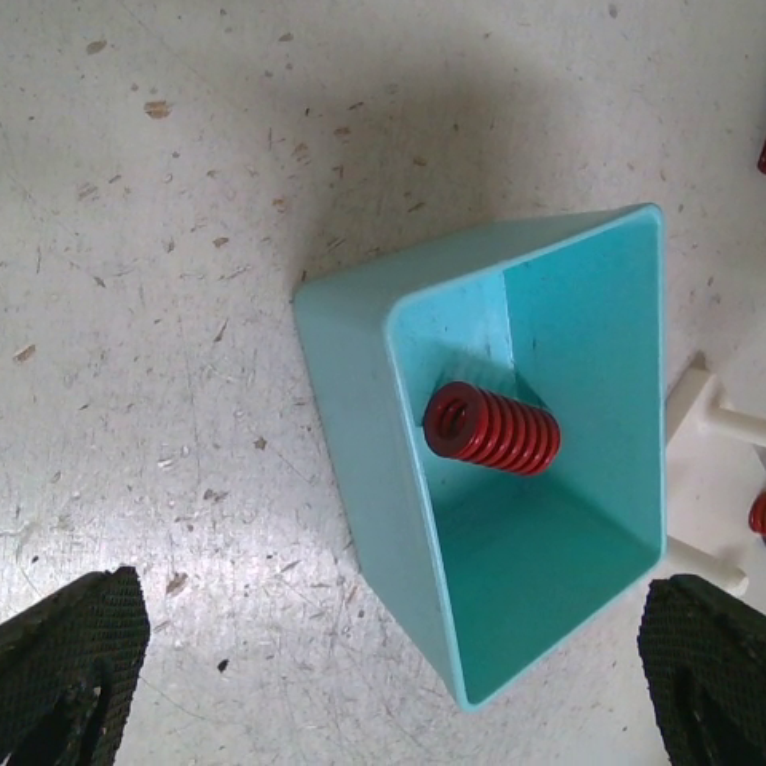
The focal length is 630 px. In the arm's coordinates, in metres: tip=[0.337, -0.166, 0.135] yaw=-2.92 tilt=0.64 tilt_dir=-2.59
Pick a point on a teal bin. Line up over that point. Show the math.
Teal bin: pixel (355, 415)
Going straight down, the gripper lands at: (172, 416)
Error right in the image ~ 0.044 m
Error up in the image ~ 0.002 m
Image right, in the arm's axes = (cos(yaw), sin(yaw)) = (cos(-2.92), sin(-2.92)) = (-0.976, -0.220)
Image up, in the arm's axes = (-sin(yaw), cos(yaw)) = (0.220, -0.976)
Move = error right * image right + error up * image up = 0.044 * (-0.976, -0.220) + 0.002 * (0.220, -0.976) = (-0.043, -0.012) m
Target = tip + move = (0.337, -0.166) + (-0.043, -0.012) = (0.294, -0.178) m
Distance to move = sqrt((-0.043)**2 + (-0.012)**2) = 0.045 m
Lined up before moving (within 0.02 m)? 0.045 >= 0.02, so no
